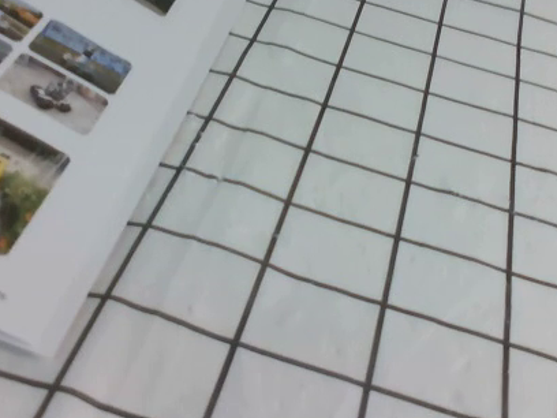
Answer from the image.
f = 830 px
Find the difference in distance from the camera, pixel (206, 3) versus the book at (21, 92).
4.5 inches

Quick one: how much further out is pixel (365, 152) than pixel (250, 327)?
3.6 inches

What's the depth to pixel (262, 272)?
12.9 inches

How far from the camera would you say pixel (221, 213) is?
13.6 inches

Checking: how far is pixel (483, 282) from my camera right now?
13.8 inches

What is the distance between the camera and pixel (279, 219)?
13.8 inches

